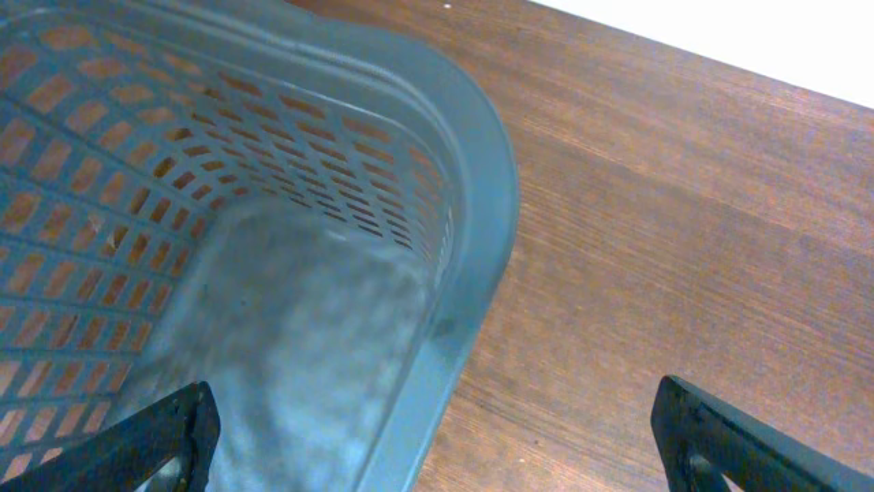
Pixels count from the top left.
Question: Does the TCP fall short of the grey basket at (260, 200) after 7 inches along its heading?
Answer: yes

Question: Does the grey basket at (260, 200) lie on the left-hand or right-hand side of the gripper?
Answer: left

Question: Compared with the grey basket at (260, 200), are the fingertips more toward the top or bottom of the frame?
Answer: bottom

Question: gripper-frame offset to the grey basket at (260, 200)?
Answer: 6.8 inches to the left, 3.0 inches down and 13.1 inches forward

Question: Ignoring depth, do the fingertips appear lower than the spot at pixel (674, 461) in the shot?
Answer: no

